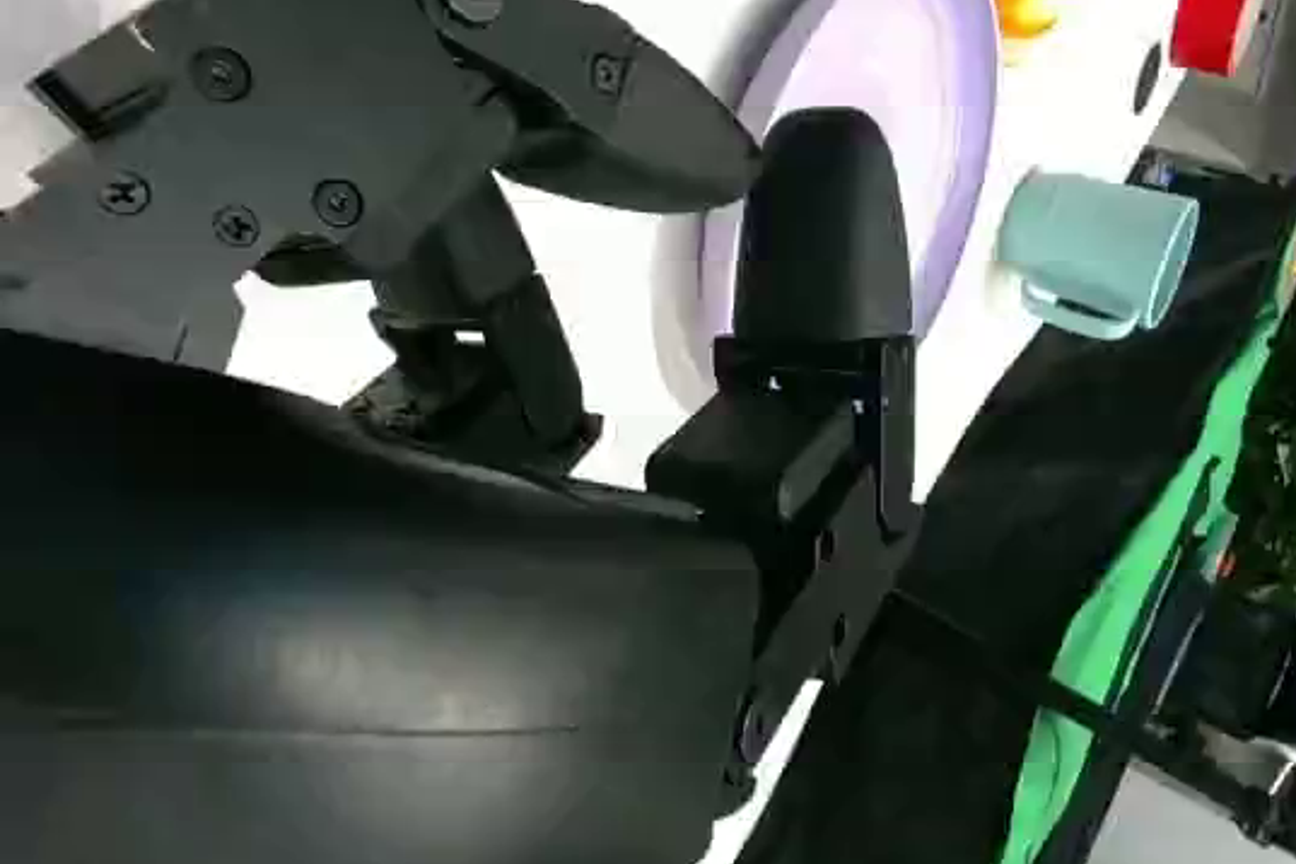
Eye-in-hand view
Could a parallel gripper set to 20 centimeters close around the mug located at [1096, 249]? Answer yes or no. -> yes
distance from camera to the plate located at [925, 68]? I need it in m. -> 0.394
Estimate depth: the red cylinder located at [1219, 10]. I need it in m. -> 0.722
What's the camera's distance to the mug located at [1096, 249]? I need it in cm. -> 53.9
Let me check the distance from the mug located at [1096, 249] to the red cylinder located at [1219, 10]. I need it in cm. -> 31.6
